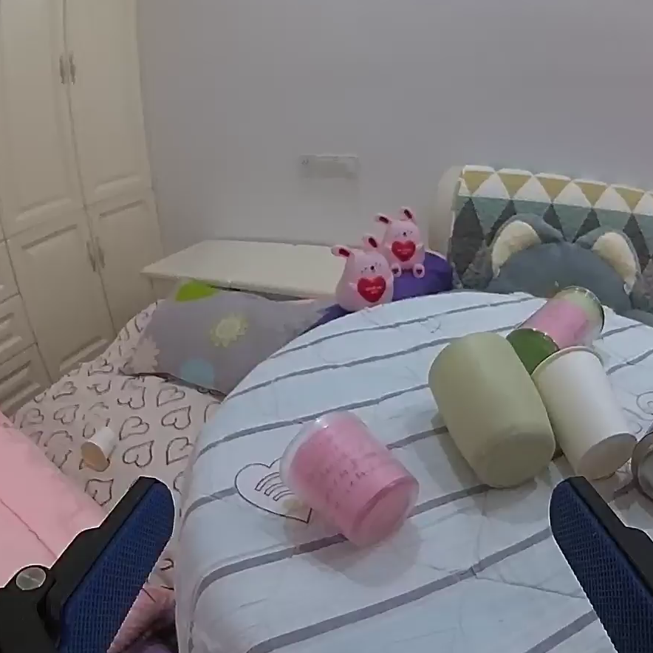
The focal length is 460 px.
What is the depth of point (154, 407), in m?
1.127
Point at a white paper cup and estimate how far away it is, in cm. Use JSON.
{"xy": [592, 431], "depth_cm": 29.0}
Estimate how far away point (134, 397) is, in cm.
116.8
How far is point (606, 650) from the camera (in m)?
0.185
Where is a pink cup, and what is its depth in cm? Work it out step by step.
Position in the image: (337, 468)
Edge pixels: (300, 429), (398, 527)
Size in pixels = √((398 − 300)² + (527 − 429)²) = 139 px
Actual size ≈ 8.7 cm
Depth = focal length × actual size / size in pixels = 460 × 8.7 / 139 = 28.8 cm
